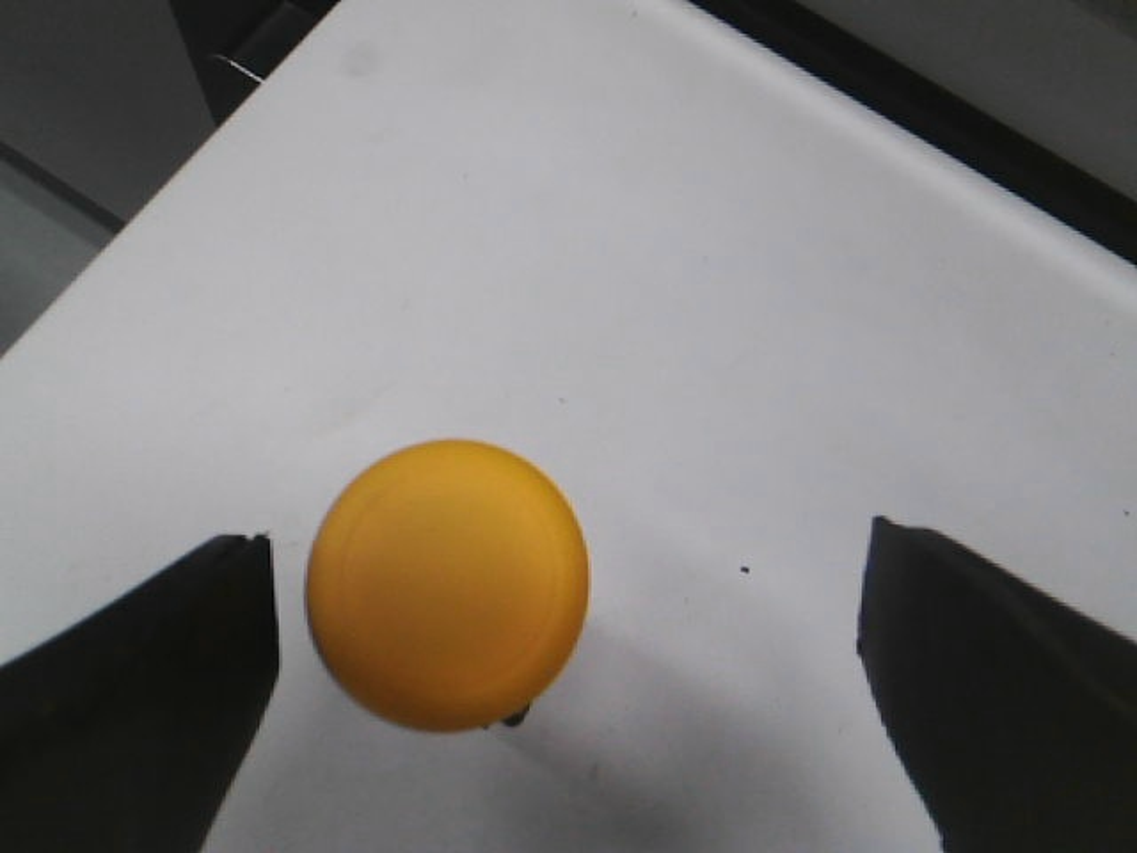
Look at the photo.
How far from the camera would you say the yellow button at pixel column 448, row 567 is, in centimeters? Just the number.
11.8

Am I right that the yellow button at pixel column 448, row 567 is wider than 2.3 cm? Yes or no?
Yes.

